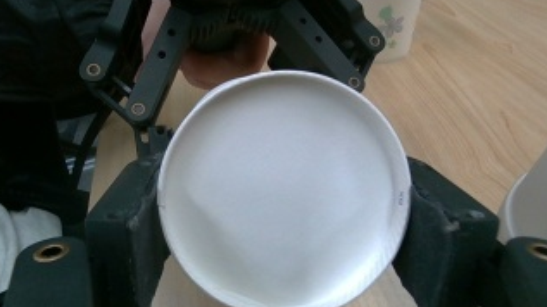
the paper cup at <285, 176> camera distance = 0.084 metres
object width the paper cup at <285, 176> = 0.054 metres
